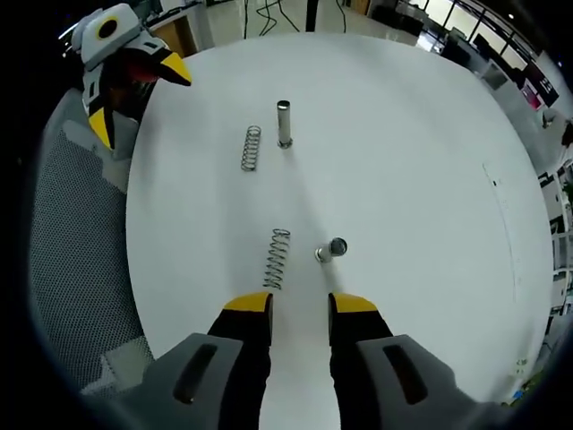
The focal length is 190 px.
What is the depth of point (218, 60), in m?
0.271
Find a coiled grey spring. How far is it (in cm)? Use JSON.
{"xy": [281, 236], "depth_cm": 17.2}
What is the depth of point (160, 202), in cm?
18.0
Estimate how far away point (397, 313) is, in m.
0.149
